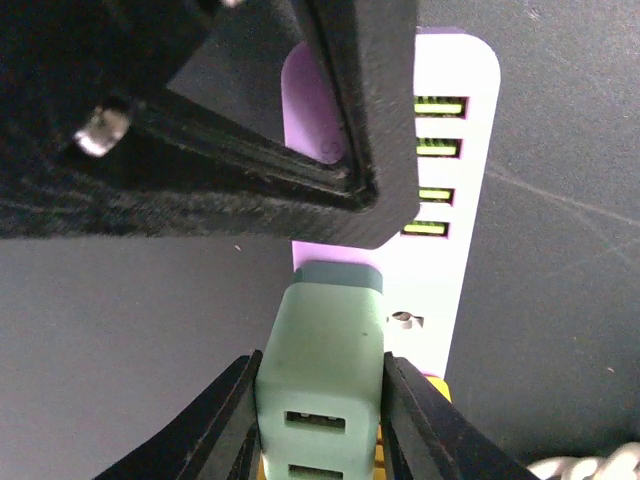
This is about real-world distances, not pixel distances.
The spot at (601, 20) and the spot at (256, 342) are 16.2 cm apart.
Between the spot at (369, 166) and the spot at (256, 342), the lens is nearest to the spot at (369, 166).
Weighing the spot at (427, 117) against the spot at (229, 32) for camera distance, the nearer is the spot at (427, 117).
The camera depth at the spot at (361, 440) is 7.9 cm.
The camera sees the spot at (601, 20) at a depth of 9.9 cm.
